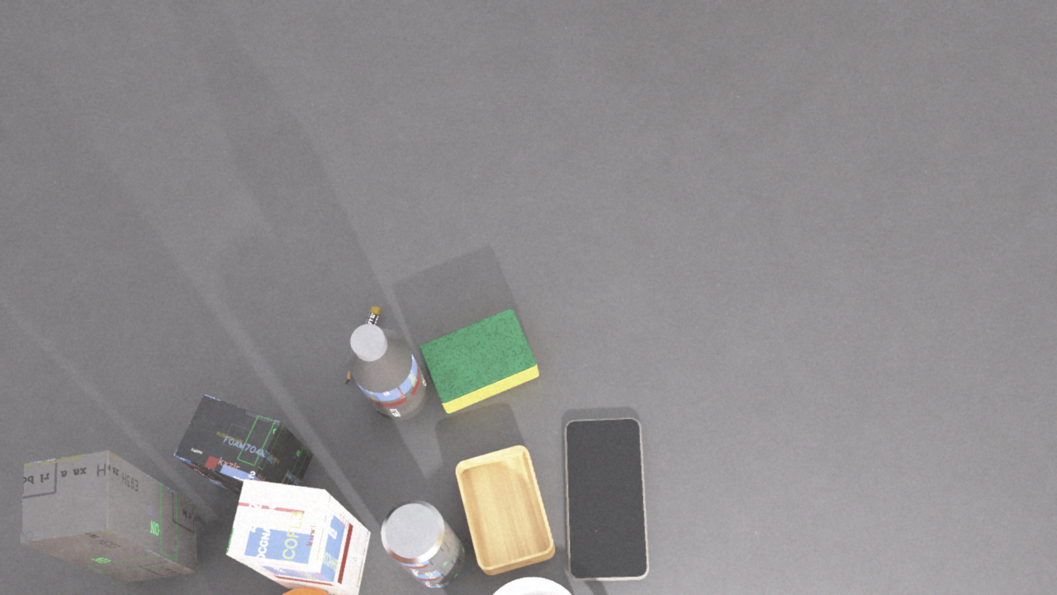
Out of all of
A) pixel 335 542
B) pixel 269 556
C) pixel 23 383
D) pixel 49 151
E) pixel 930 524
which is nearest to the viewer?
pixel 269 556

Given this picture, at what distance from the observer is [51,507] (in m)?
0.923

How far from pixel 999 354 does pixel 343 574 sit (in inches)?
25.38

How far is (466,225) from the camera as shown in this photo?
1.212 metres

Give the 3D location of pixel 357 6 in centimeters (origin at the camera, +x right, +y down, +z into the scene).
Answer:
(-19.6, -33.3, 133.2)

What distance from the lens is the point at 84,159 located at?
50.60 inches

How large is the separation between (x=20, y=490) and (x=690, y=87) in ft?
2.620

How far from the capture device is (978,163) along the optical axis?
118.8 centimetres

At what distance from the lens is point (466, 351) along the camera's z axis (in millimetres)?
1118

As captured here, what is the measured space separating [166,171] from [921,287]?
80.0 centimetres

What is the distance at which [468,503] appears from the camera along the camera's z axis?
1.096 metres

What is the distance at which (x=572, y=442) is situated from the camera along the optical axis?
43.49 inches

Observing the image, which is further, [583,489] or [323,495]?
[583,489]

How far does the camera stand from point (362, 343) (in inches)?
39.76

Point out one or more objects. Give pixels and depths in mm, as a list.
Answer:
- tray [504, 510]: 1091 mm
- sponge [479, 360]: 1113 mm

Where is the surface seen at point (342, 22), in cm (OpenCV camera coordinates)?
(-21.2, -31.2, 132.5)

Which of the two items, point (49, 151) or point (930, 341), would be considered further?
point (49, 151)

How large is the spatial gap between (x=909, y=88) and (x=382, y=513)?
0.698m
